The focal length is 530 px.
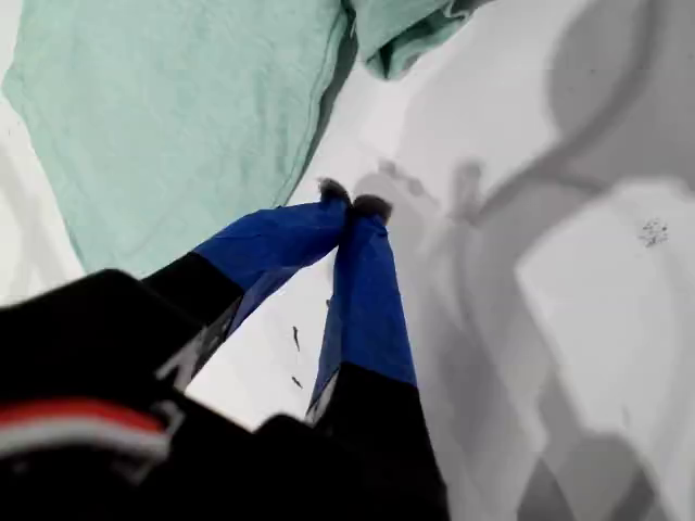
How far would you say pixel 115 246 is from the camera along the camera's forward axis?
33.2 centimetres

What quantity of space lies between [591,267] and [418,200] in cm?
6.6

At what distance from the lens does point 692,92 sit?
0.146 m

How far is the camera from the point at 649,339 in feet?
0.512

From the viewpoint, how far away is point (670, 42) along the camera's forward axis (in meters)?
0.149

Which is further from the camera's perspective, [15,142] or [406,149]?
[15,142]

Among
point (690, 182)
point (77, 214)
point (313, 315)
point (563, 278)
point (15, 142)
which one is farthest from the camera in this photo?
point (15, 142)

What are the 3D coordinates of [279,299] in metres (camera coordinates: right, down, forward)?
(-0.031, 0.018, 0.254)

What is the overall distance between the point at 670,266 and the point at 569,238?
0.093ft

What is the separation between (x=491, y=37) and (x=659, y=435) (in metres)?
0.135

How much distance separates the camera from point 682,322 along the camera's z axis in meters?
0.151

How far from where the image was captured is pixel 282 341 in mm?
253

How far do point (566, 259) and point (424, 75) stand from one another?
8.4 centimetres

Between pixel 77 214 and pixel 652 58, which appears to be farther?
pixel 77 214

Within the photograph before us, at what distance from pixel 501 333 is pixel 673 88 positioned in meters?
0.089

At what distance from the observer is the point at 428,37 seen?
188mm

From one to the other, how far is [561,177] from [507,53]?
0.046 m

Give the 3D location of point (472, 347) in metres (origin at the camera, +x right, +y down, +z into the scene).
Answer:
(0.046, 0.031, 0.192)

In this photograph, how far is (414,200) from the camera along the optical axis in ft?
0.669

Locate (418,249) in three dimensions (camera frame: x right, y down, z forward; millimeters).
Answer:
(29, -4, 204)

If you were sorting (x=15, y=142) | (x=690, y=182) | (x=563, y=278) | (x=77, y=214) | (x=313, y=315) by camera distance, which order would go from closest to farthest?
1. (x=690, y=182)
2. (x=563, y=278)
3. (x=313, y=315)
4. (x=77, y=214)
5. (x=15, y=142)

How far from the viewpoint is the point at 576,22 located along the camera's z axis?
0.537 feet

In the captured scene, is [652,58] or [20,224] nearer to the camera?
[652,58]
